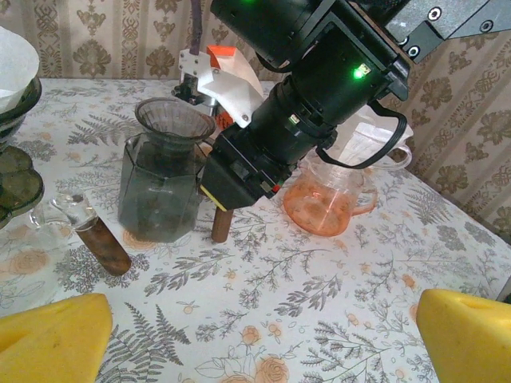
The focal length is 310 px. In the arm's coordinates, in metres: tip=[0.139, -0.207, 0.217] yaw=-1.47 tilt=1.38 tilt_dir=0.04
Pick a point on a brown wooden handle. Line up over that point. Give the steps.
Brown wooden handle: pixel (222, 225)
Going straight down, the gripper lands: below the picture
Error right in the picture ≈ 0.008 m
Error up in the picture ≈ 0.208 m
Picture right, in the arm's axes = (cos(yaw), sin(yaw)) = (cos(-1.47), sin(-1.47)) = (0.101, -0.995)
Picture up, in the arm's axes = (-sin(yaw), cos(yaw)) = (0.995, 0.101)
Move = error right * picture right + error up * picture up = 0.008 * (0.101, -0.995) + 0.208 * (0.995, 0.101) = (0.208, 0.013) m
Target = tip + move = (0.139, -0.207) + (0.208, 0.013) = (0.347, -0.194) m
Distance to move = sqrt(0.208^2 + 0.013^2) = 0.208 m
Already lined up (within 0.02 m)? 0.208 >= 0.02, so no
